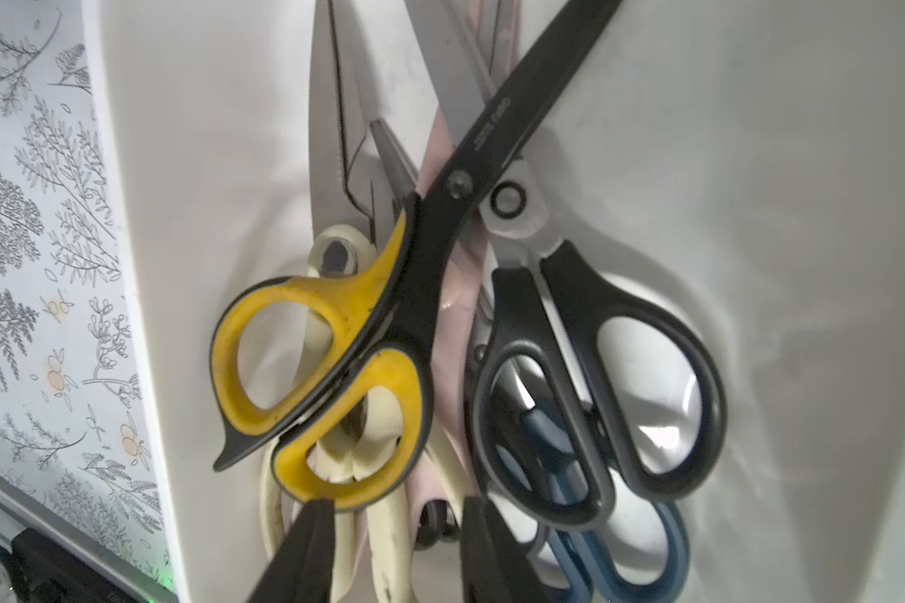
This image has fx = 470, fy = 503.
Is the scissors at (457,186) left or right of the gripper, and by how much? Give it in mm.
15 millimeters right.
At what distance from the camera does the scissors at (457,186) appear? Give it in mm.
125 millimeters.
